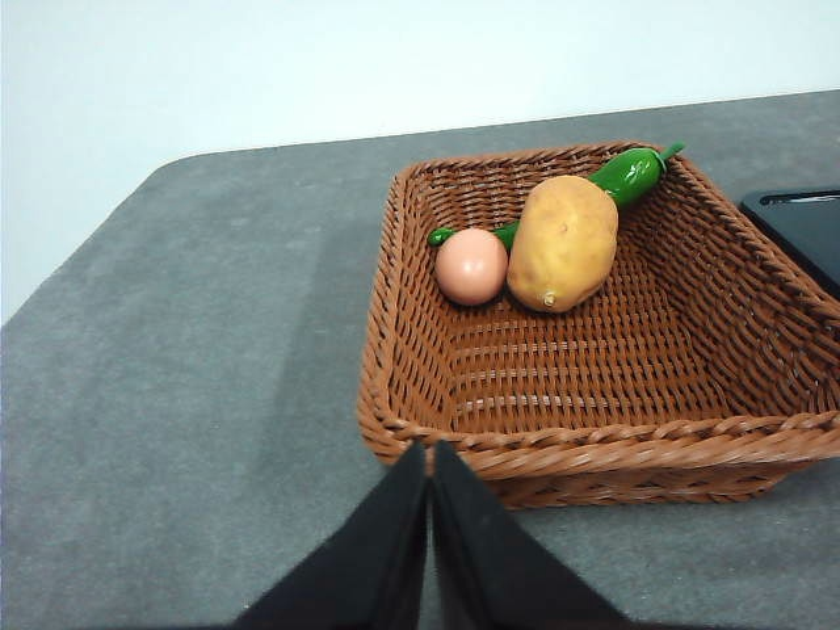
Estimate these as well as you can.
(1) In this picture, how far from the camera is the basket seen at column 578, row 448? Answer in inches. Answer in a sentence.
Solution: The z-distance from the camera to the basket seen at column 578, row 448 is 7.7 inches.
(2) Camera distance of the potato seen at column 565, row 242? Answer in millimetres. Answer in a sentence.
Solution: The distance between the lens and the potato seen at column 565, row 242 is 310 millimetres.
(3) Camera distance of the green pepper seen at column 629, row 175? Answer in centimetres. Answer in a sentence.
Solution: Along the camera's viewing axis, the green pepper seen at column 629, row 175 is 38.9 centimetres out.
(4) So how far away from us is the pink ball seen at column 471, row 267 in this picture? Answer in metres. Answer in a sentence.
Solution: Looking through the camera, the pink ball seen at column 471, row 267 is about 0.337 metres away.
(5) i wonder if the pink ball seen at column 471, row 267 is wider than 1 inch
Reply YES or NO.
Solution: YES
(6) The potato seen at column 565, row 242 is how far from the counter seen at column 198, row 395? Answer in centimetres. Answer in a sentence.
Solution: The actual distance between the counter seen at column 198, row 395 and the potato seen at column 565, row 242 is close to 21.7 centimetres.
